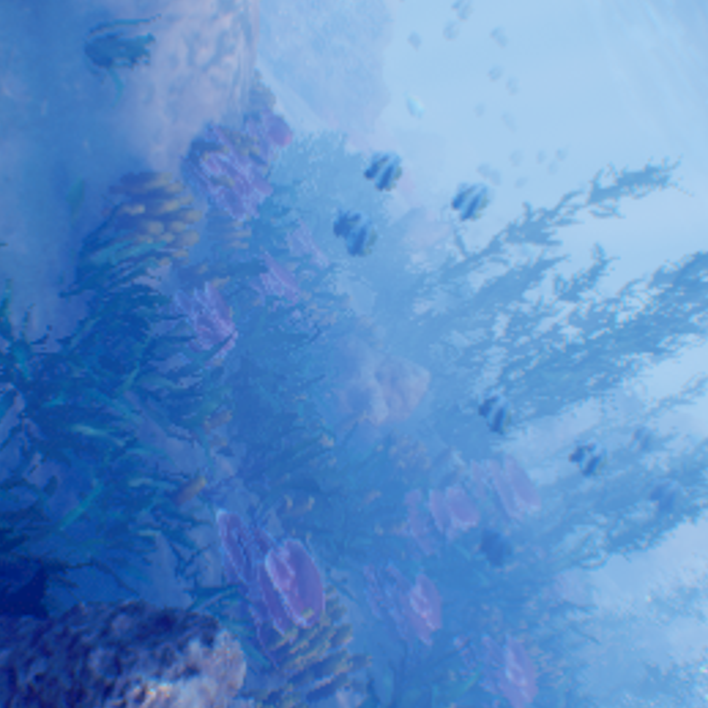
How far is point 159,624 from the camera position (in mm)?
5275

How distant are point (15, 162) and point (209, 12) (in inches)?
155

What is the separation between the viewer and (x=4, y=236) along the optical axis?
8.31 metres

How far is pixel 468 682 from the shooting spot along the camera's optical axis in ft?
41.1

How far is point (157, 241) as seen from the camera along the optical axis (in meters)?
10.2

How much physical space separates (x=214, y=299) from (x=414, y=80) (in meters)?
71.5

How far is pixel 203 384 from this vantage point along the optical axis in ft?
34.3

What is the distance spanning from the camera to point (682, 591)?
836 inches

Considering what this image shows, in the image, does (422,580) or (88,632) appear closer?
(88,632)

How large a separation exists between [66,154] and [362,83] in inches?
871

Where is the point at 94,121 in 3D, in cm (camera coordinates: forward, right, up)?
(1006, -311, 276)

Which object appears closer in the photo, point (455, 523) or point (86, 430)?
point (86, 430)

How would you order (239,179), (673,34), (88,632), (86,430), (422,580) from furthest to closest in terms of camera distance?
(673,34) → (422,580) → (239,179) → (86,430) → (88,632)

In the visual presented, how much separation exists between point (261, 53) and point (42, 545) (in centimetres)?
2181

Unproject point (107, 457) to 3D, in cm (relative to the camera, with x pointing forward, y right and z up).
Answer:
(853, -248, -102)

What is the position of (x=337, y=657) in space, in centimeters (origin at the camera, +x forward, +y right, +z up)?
(1025, -25, -351)

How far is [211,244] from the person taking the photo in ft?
43.8

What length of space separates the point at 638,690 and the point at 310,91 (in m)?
19.2

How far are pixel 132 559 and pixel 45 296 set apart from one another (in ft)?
9.16

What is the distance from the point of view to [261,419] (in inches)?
474

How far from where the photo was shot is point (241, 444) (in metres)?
11.9

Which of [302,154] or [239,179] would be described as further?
[302,154]

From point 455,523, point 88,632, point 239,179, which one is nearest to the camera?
point 88,632
